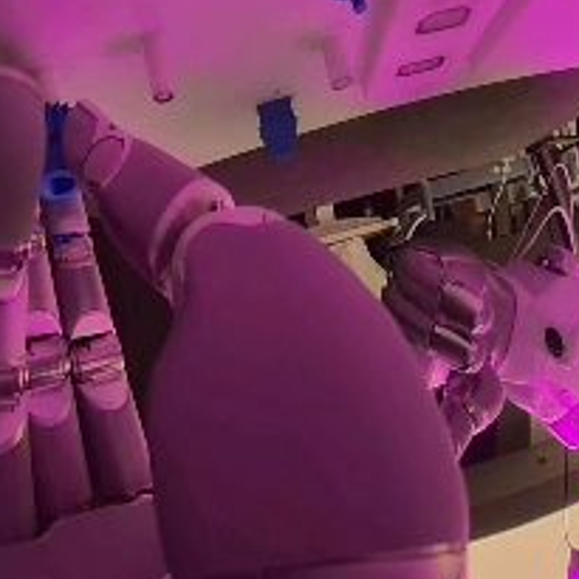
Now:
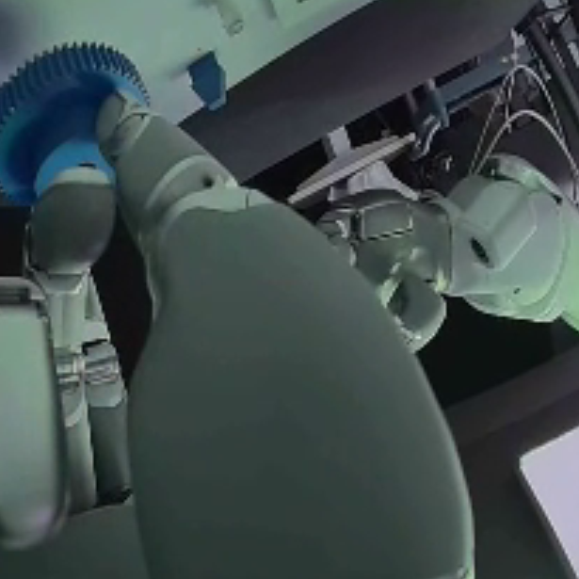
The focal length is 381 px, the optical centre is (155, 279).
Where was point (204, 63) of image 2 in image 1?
[278, 107]
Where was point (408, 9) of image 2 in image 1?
[460, 110]
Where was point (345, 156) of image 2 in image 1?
[329, 226]
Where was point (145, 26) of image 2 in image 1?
[242, 46]
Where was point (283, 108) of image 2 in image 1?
[309, 172]
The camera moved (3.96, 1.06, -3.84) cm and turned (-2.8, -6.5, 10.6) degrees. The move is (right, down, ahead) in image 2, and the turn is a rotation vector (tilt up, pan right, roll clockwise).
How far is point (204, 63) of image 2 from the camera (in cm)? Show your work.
In image 1: (278, 107)
Lens distortion: too large to triangulate
Depth by eye ≈ 21.1 cm
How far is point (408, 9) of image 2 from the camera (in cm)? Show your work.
In image 1: (460, 110)
Lens distortion: too large to triangulate
Depth by eye ≈ 24.1 cm
